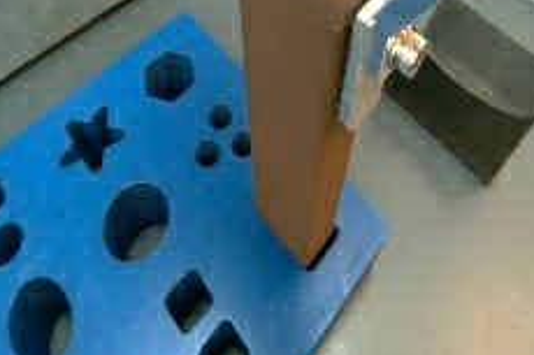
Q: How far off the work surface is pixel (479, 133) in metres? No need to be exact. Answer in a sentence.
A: Its height is 0.03 m.
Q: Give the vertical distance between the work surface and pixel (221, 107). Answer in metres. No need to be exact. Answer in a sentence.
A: It's 0.05 m up.
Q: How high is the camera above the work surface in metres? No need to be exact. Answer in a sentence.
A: It's 0.27 m up.
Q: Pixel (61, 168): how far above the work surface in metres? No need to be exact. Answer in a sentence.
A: It's 0.05 m up.
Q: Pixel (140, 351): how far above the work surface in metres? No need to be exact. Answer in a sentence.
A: It's 0.05 m up.
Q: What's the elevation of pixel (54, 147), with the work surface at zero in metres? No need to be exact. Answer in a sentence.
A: It's 0.05 m up.
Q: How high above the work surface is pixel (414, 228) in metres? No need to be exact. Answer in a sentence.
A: Its height is 0.00 m.
